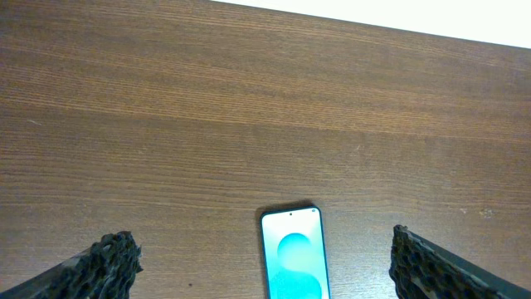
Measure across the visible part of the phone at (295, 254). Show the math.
True size ~ 7.4 cm
Opposite edges: (265, 258), (324, 252)
Size in the image = sqrt((324 - 265)**2 + (258 - 252)**2) = 59 px
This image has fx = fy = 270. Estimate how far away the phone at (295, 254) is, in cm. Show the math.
Depth = focal length * true size / size in the image = 270 * 7.4 / 59 = 33.9 cm
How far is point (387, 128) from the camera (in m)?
0.366
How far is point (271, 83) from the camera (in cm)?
34.1
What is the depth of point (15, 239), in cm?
28.2
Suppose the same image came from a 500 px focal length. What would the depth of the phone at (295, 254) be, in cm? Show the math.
Depth = focal length * true size / size in the image = 500 * 7.4 / 59 = 62.7 cm
